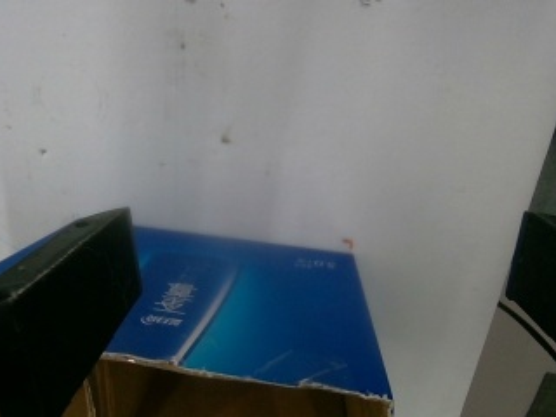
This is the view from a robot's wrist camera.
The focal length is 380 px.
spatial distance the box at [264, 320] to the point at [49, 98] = 9.7 in
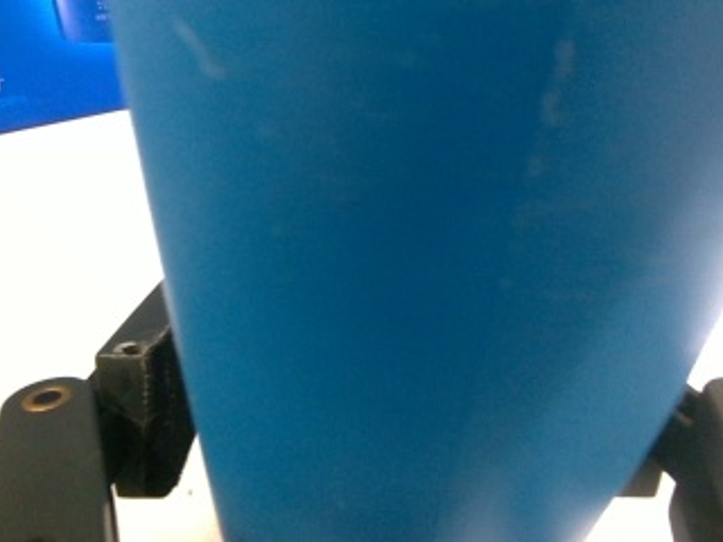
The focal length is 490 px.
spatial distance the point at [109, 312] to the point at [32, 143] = 6.8 in
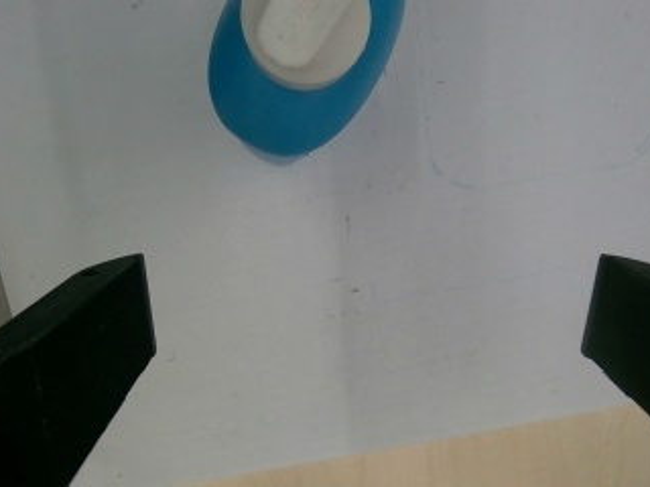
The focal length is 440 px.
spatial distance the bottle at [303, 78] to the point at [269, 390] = 10.5 in
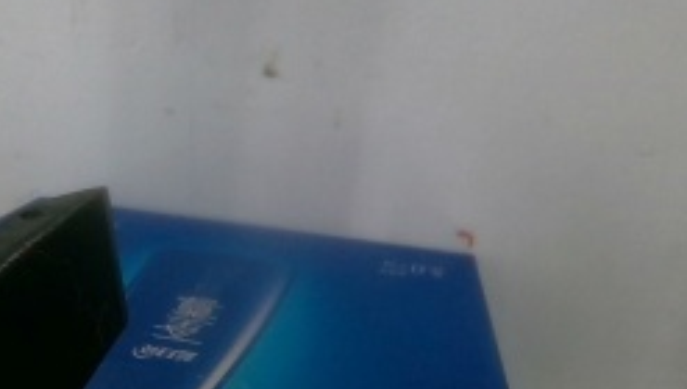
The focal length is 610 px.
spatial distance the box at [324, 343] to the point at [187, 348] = 2.0 in
